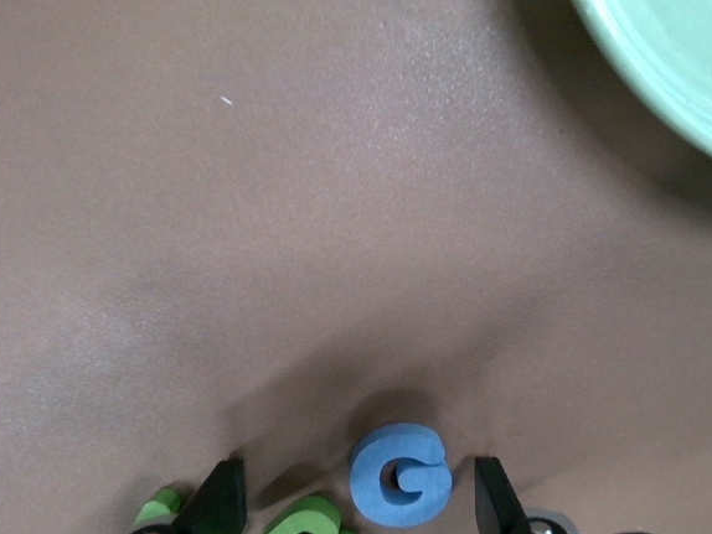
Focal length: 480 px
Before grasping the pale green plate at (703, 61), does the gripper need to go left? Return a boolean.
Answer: False
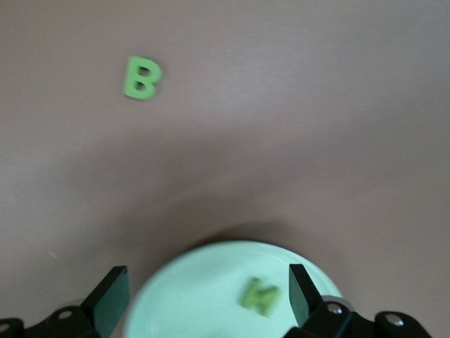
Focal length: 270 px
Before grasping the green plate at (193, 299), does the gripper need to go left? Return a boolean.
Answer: True
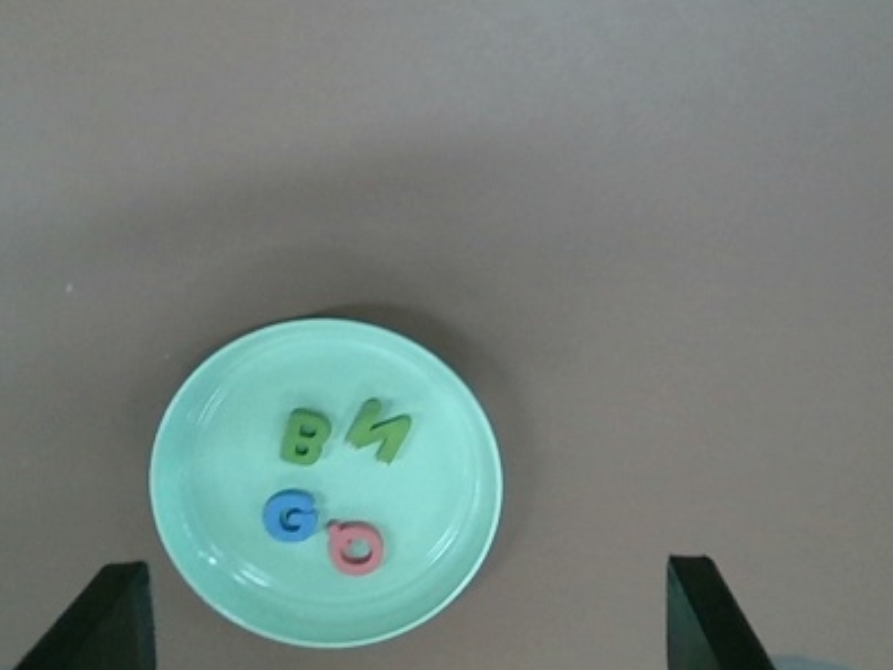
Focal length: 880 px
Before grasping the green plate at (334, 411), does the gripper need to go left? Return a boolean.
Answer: True
